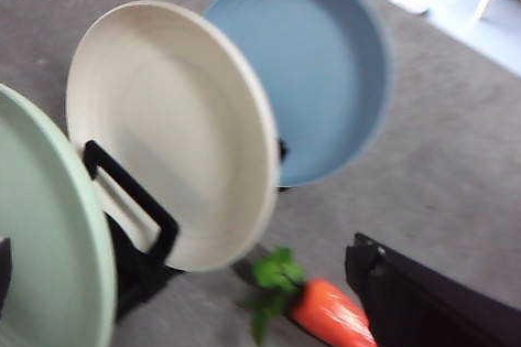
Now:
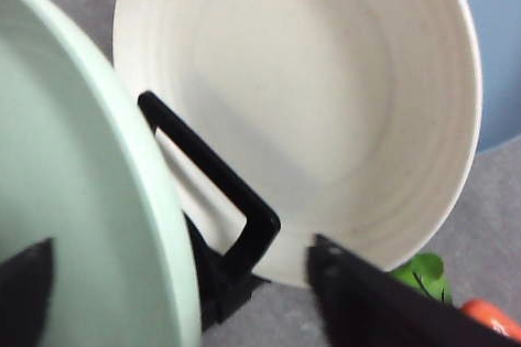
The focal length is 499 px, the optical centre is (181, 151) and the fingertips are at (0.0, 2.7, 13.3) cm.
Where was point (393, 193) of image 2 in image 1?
[244, 205]
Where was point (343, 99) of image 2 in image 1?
[215, 146]
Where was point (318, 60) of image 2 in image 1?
[199, 121]
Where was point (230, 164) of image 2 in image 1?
[147, 190]
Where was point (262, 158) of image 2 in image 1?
[170, 185]
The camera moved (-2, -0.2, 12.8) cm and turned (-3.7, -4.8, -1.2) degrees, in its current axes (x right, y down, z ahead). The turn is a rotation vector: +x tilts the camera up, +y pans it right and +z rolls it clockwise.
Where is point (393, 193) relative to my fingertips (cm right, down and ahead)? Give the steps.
Same point in image 1: (244, 205)
Lens distortion: small
Corrected for the turn = (244, 205) rotated by (3.7, 4.8, 1.2) degrees = (286, 175)
Shift in x = 286 - 393 = -107 px
Pixels from centre = 286 - 181 = 105 px
Depth = (focal length * move right - pixels from centre * move ahead) / shift = (499 * (-2) - 105 * 12.8) / (-107) = (-998 - 1344) / (-107) = -2342 / (-107) = 21.9 cm
Right of the camera = (x - centre x) * depth / focal length = (393 - 181) * 21.9 / 499 = 9.3 cm
Down from the camera = (y - centre y) * depth / focal length = (193 - 151) * 21.9 / 499 = 1.8 cm
Offset = (right, down, depth) - fingertips = (9.3, 1.8, 21.9) - (0.0, 2.7, 13.3) = (9.3, -0.9, 8.6) cm
Between the fingers? no
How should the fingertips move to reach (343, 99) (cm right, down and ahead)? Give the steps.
Same point in image 1: (215, 146)
Lens distortion: small
Corrected for the turn = (215, 146) rotated by (3.7, 4.8, 1.2) degrees = (258, 115)
Shift in x = 258 - 343 = -85 px
Pixels from centre = 258 - 181 = 77 px
Depth = (focal length * move right - pixels from centre * move ahead) / shift = (499 * (-2) - 77 * 12.8) / (-85) = (-998 - 985.6) / (-85) = -1983.6 / (-85) = 23.3 cm
Right of the camera = (x - centre x) * depth / focal length = (343 - 181) * 23.3 / 499 = 7.6 cm
Down from the camera = (y - centre y) * depth / focal length = (99 - 151) * 23.3 / 499 = -2.4 cm
Offset = (right, down, depth) - fingertips = (7.6, -2.4, 23.3) - (0.0, 2.7, 13.3) = (7.6, -5.1, 10.0) cm
Between the fingers? no
